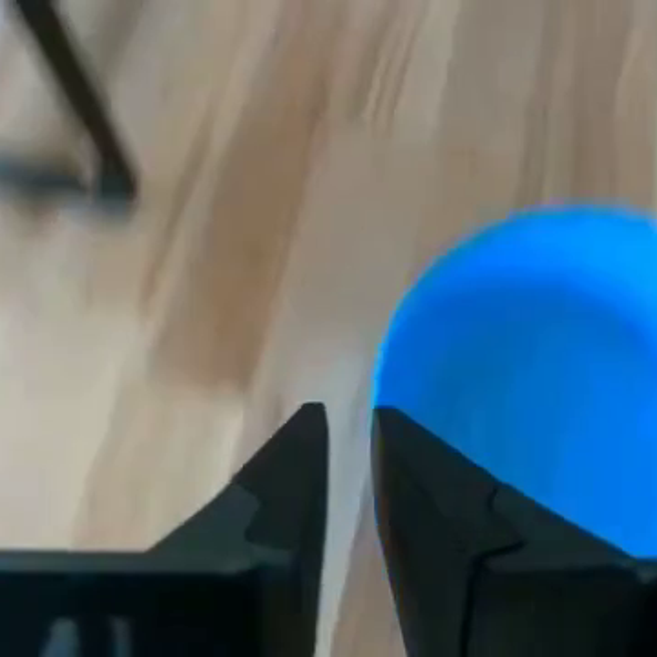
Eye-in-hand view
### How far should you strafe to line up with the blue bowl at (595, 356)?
right: 82mm

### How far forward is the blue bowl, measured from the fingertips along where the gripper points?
approx. 78mm

